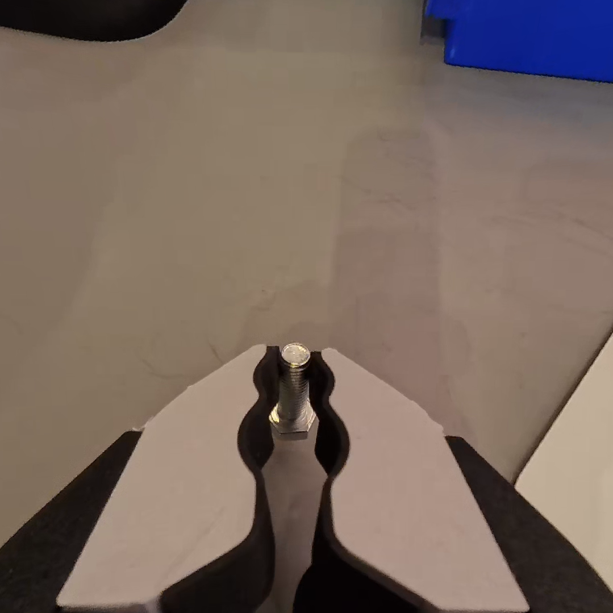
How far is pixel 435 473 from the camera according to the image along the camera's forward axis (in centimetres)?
8.0

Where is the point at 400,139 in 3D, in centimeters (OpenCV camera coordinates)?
(5.1, -8.6, 27.5)

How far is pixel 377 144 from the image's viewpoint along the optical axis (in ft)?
0.89

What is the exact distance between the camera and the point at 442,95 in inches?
11.73

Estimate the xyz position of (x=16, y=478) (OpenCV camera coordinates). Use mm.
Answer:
(-108, 65, 157)

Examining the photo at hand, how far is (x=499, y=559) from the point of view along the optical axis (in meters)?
0.06

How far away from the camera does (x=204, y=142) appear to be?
266 mm

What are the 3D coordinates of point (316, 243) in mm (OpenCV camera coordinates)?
(4, -26, 229)

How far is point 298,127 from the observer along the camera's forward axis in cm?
27.7

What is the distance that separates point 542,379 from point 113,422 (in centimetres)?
17.6

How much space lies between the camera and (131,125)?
0.27m

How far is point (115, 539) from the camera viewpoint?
0.06 meters

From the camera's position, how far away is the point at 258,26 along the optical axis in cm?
33.0
